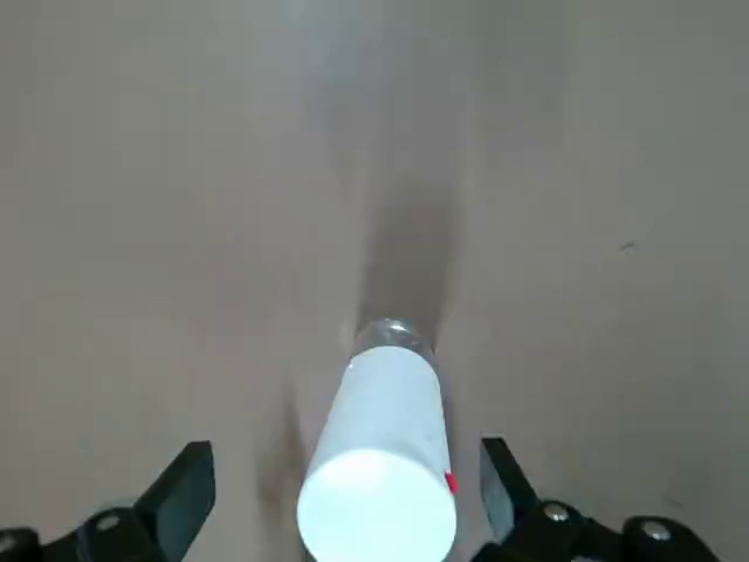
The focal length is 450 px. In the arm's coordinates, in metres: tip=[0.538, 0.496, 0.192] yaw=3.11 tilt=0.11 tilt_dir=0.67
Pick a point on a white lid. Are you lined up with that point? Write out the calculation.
White lid: at (370, 506)
Going straight down, the gripper lands at: (386, 311)
Gap right in the image ≈ 0.007 m (measured parallel to the ground, though from here the point appears left of the landing spot)
Gap up in the image ≈ -0.025 m
Image right, in the arm's axes = (cos(yaw), sin(yaw)) = (cos(3.11), sin(3.11)) = (-1.000, 0.032)
Image up, in the arm's axes = (-sin(yaw), cos(yaw)) = (-0.032, -1.000)
Move = gap right * image right + gap up * image up = 0.007 * (-1.000, 0.032) + (-0.025) * (-0.032, -1.000) = (-0.006, 0.025) m
Goal = tip + move = (0.538, 0.496) + (-0.006, 0.025) = (0.532, 0.521) m
Length of the move = sqrt((-0.006)^2 + 0.025^2) = 0.026 m
Lined up (within 0.02 m)? 0.026 >= 0.02, so no
